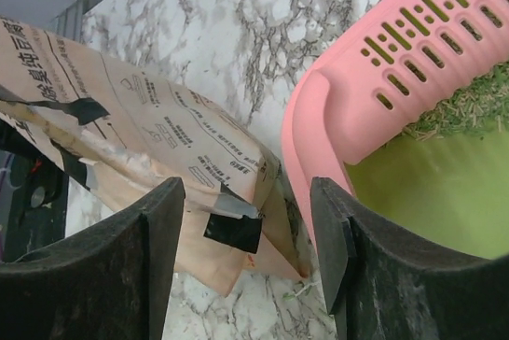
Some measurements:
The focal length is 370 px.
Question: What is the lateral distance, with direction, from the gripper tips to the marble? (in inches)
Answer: 0.7 left

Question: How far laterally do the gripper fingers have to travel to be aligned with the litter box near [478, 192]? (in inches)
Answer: 6.0 right

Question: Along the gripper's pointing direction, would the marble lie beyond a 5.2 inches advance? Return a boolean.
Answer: True

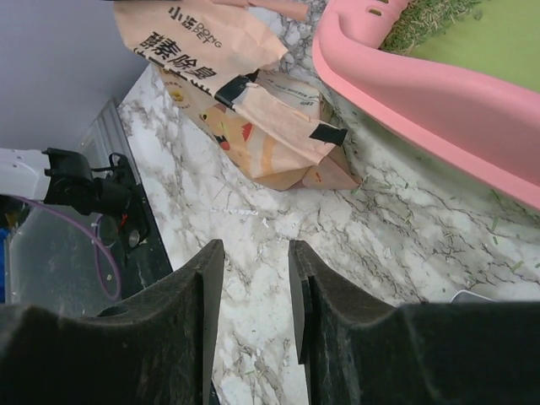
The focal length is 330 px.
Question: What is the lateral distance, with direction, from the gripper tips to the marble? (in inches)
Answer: 5.7 right

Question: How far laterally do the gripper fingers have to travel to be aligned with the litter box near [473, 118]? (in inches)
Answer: 5.0 right

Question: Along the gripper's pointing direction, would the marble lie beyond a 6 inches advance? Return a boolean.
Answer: False

